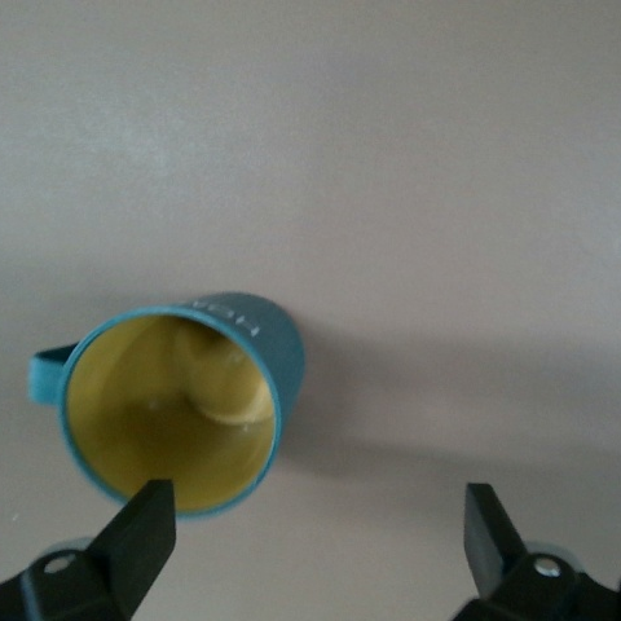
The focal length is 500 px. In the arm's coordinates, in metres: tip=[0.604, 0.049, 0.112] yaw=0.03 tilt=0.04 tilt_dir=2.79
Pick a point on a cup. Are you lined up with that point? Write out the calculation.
Cup: at (180, 403)
Where the gripper would land: (343, 397)
Error right in the picture ~ -0.090 m
Error up in the picture ~ -0.001 m
Picture right, in the arm's axes = (cos(yaw), sin(yaw)) = (cos(0.03), sin(0.03)) = (1.000, 0.030)
Picture up, in the arm's axes = (-sin(yaw), cos(yaw)) = (-0.030, 1.000)
Move = error right * picture right + error up * picture up = -0.090 * (1.000, 0.030) + (-0.001) * (-0.030, 1.000) = (-0.090, -0.004) m
New position = tip + move = (0.604, 0.049) + (-0.090, -0.004) = (0.514, 0.045) m
Distance to move = sqrt((-0.090)**2 + (-0.004)**2) = 0.090 m
Lined up (within 0.02 m)? 0.090 >= 0.02, so no
